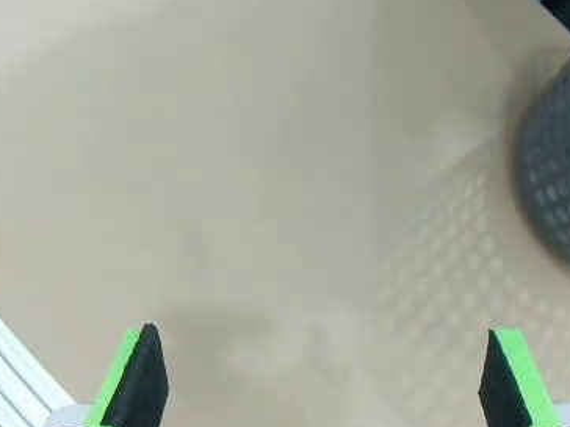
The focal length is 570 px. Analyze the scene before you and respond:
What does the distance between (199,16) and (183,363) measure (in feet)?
0.986

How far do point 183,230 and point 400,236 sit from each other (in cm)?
17.8

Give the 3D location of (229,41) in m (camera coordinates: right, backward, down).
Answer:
(-0.051, -0.486, -0.152)

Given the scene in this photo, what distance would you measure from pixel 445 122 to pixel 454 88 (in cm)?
3.8

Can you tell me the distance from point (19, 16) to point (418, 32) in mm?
381

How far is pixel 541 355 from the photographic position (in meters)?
0.459

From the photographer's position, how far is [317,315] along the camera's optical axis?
446mm

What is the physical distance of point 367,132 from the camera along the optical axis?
0.483 metres

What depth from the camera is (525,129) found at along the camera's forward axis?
472 mm

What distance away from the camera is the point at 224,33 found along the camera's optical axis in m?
0.488

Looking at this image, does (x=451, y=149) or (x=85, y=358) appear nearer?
(x=85, y=358)

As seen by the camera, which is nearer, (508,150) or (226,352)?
(226,352)

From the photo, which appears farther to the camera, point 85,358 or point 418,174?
point 418,174

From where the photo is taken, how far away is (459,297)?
46.2 cm

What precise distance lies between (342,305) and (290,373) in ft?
0.223

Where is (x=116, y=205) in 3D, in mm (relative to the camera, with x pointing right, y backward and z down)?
(-136, -445, -5)

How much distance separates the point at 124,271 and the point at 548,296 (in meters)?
0.367

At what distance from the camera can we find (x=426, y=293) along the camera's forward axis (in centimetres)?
45.9

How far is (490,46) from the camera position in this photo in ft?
1.701

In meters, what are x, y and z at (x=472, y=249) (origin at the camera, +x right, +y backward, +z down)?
(0.161, -0.472, 0.032)

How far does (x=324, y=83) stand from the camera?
0.488 meters
